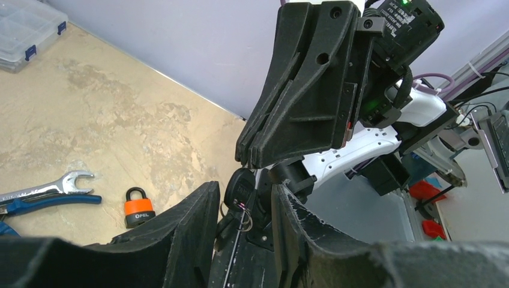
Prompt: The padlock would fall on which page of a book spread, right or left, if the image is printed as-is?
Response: left

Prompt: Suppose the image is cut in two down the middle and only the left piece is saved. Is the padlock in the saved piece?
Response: yes

